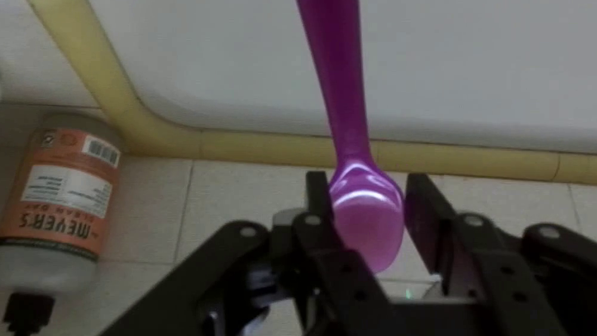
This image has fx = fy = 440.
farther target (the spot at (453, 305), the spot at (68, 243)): the spot at (68, 243)
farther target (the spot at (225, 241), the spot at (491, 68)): the spot at (491, 68)
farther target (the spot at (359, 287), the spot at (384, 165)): the spot at (384, 165)
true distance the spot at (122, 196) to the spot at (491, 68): 13 inches
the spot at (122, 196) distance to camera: 14 inches
